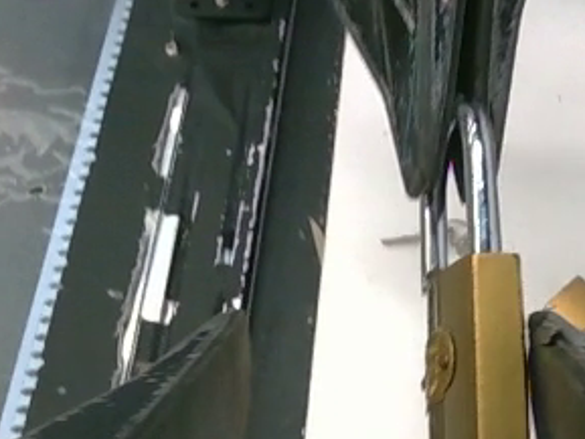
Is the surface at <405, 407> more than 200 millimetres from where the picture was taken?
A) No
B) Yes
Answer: B)
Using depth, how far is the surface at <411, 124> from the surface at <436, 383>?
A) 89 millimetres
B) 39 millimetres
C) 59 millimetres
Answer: C)
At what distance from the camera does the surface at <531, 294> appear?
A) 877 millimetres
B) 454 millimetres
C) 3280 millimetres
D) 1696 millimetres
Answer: B)
